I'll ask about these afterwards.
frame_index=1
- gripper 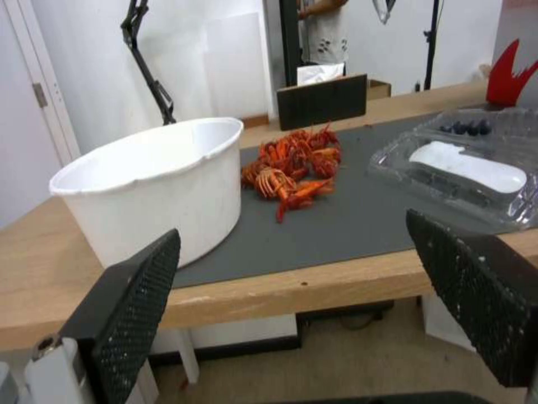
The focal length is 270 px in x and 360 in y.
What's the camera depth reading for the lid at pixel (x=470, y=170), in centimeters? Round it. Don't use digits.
Thirty-two centimetres.
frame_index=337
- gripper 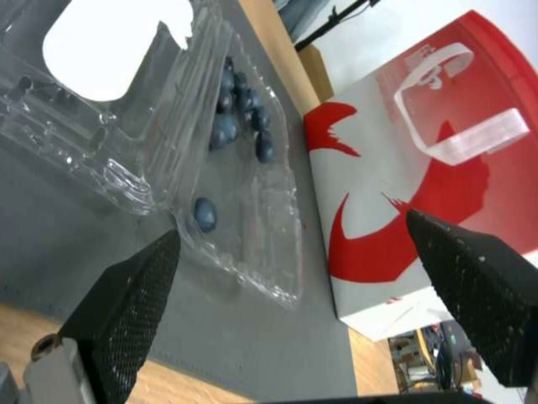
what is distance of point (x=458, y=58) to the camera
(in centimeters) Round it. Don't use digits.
Thirty-five centimetres.
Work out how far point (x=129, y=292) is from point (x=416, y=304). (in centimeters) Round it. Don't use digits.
Forty centimetres.
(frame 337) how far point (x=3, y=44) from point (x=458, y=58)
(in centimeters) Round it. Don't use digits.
Forty-five centimetres.
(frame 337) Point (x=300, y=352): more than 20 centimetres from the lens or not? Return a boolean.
True
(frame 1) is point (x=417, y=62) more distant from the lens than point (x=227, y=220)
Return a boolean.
True
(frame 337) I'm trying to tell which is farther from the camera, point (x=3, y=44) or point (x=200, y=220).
Point (x=200, y=220).
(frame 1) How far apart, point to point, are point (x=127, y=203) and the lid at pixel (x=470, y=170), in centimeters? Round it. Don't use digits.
Thirty-eight centimetres.
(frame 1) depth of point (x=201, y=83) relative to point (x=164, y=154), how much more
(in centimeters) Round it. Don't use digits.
Thirty-eight centimetres.
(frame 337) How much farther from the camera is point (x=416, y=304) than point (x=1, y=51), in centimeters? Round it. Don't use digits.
Twenty-seven centimetres.
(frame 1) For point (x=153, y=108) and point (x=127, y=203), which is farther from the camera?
Point (x=153, y=108).
